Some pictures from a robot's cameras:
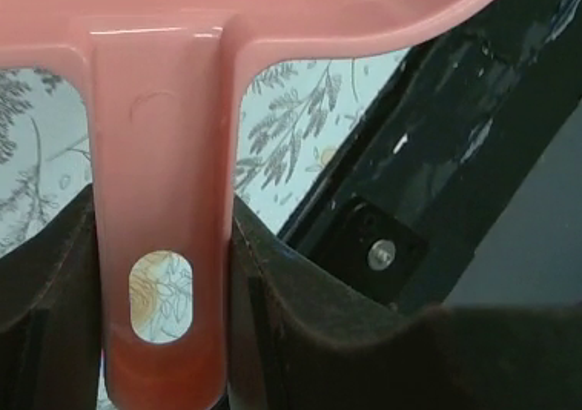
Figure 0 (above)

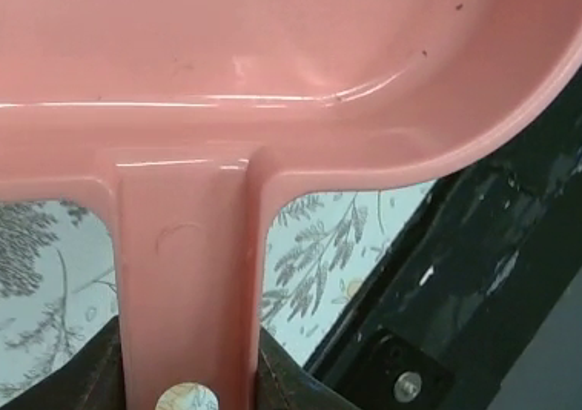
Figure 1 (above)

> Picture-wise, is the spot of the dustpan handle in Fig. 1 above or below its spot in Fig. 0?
below
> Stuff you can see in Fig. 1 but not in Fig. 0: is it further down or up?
up
